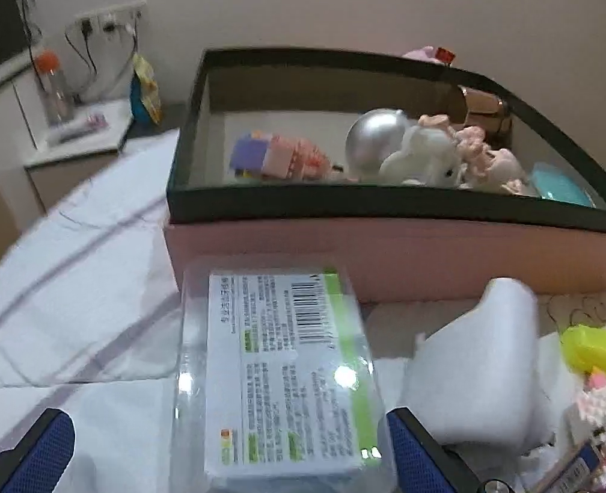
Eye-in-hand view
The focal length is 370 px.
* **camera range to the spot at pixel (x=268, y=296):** 12 cm
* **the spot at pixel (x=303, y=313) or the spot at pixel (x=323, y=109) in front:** The spot at pixel (x=303, y=313)
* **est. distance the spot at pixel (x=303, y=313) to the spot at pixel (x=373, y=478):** 5 cm
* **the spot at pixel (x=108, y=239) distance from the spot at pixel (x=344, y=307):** 13 cm
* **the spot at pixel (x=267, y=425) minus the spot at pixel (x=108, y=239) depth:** -9 cm
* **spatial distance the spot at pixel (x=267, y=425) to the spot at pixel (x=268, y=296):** 4 cm
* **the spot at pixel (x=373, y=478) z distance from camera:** 8 cm
